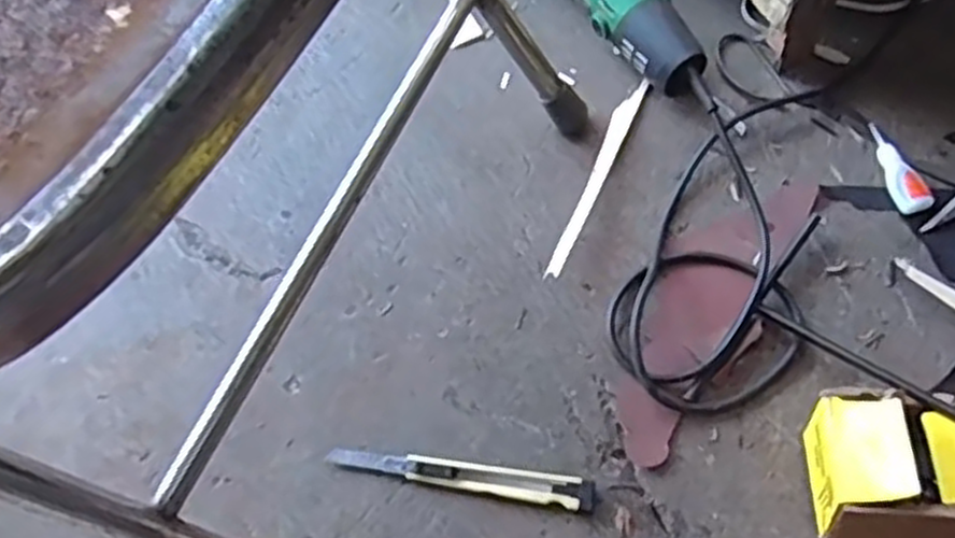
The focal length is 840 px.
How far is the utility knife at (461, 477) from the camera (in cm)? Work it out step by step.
Opposite edges: (331, 452), (596, 498)
True size across the line of sight ≈ 18.5 cm
Apparent size = √((596 - 331)² + (498 - 452)²) = 269 px
Distance from the camera = focal length × true size / apparent size = 840 × 18.5 / 269 = 57.8 cm
